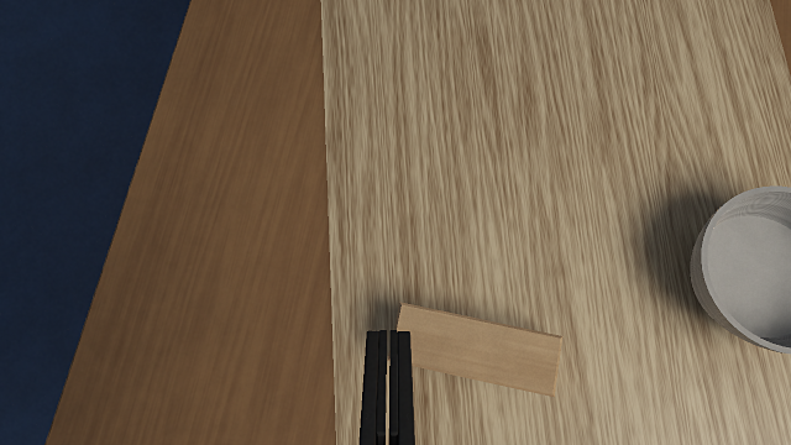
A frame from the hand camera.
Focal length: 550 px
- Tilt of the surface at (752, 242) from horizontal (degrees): 0 degrees
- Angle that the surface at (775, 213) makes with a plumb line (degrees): 20 degrees
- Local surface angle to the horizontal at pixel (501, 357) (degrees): 0 degrees
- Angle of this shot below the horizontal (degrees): 75 degrees
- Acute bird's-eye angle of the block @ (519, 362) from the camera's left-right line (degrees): 12 degrees
